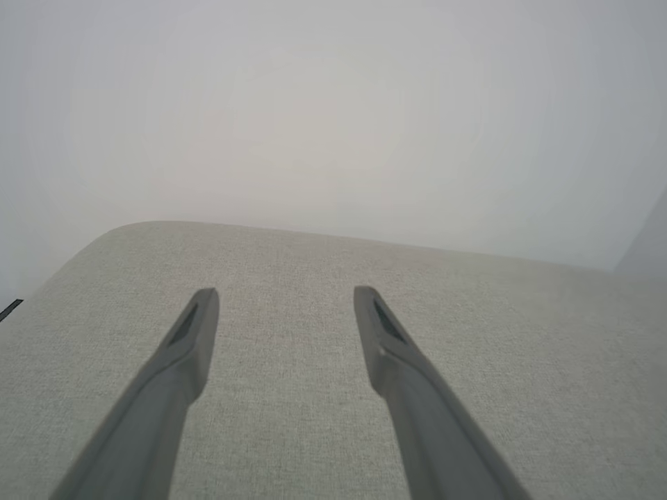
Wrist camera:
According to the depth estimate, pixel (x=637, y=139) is 670 millimeters from the camera.
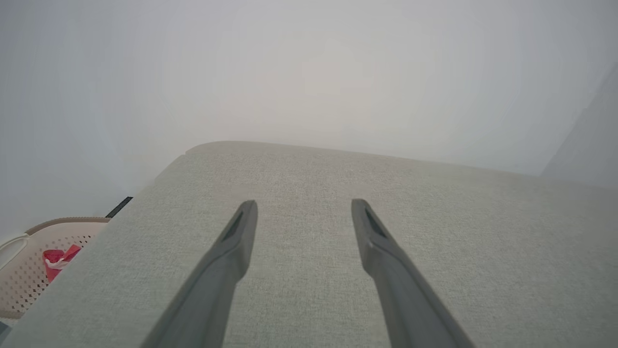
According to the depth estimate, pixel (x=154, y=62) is 585 millimeters from the camera.
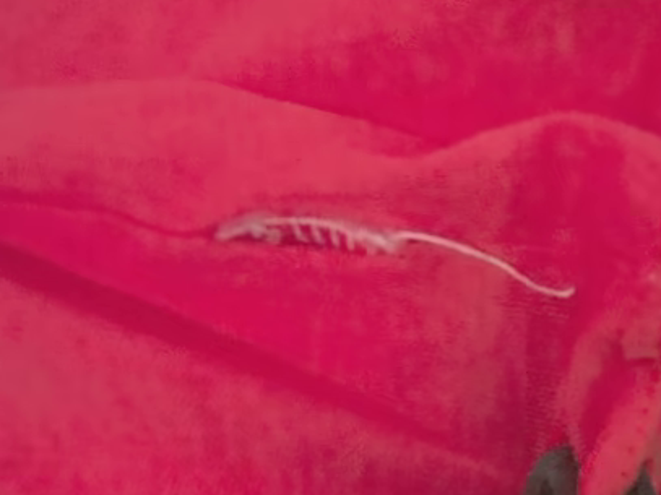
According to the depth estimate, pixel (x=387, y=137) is 116 millimeters from the camera.
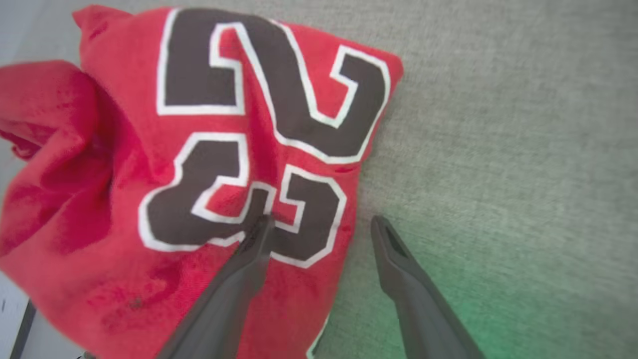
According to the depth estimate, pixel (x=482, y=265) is 87 millimeters from the camera.
